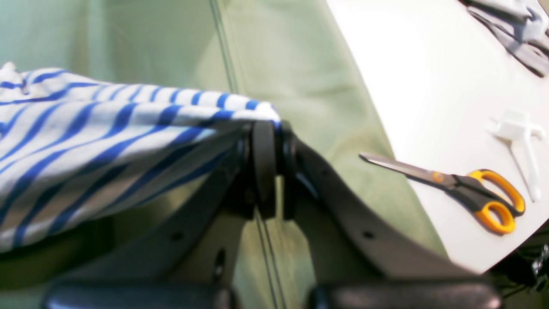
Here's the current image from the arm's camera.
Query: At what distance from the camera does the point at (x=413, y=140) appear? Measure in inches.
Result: approximately 11.0 in
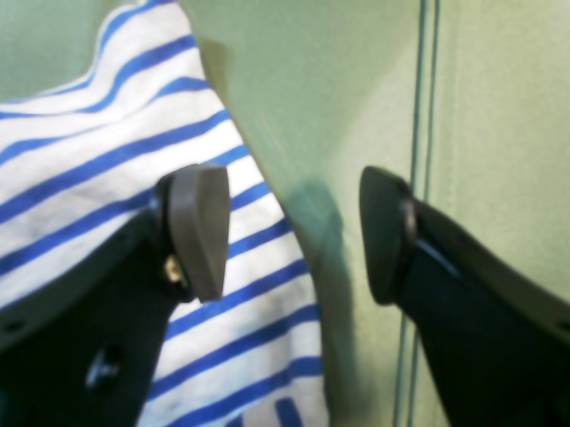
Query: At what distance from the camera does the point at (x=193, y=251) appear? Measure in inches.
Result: approximately 3.3 in
